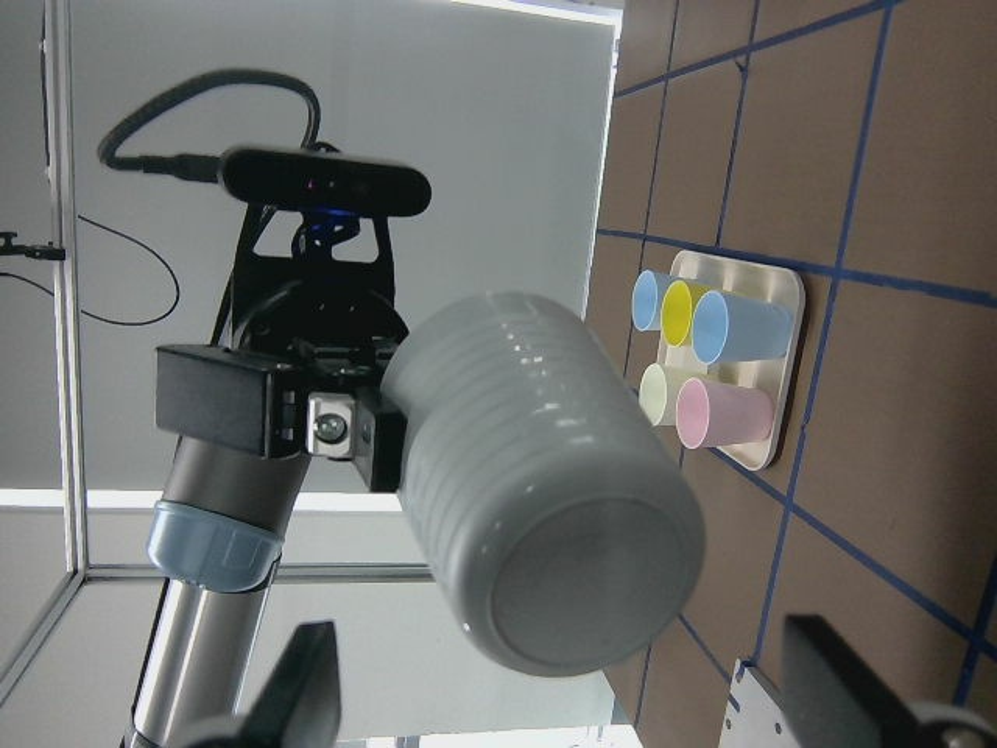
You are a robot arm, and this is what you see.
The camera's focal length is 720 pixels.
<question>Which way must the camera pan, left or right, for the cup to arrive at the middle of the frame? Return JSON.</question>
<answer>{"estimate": "right"}</answer>
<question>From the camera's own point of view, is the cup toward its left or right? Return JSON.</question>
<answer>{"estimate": "right"}</answer>
